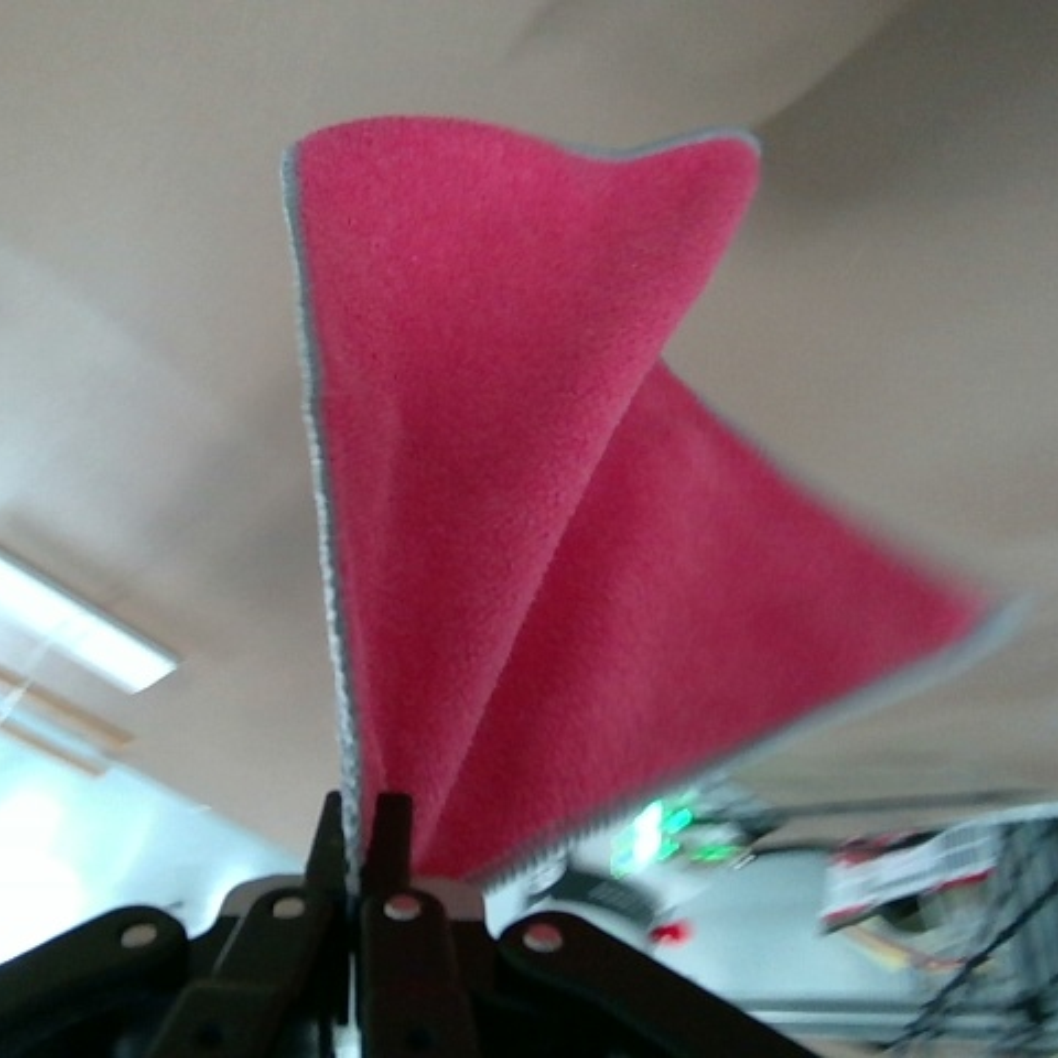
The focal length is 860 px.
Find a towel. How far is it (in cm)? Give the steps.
Location: (587, 600)
Opposite edges: (373, 119), (697, 775)
Apparent size = sqrt((697 - 373)^2 + (775 - 119)^2) = 732 px
Real size: about 17.6 cm
Distance from the camera = focal length * real size / apparent size = 860 * 17.6 / 732 = 20.7 cm
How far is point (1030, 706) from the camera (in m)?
0.611
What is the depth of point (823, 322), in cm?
43.5
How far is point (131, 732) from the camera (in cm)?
112.3
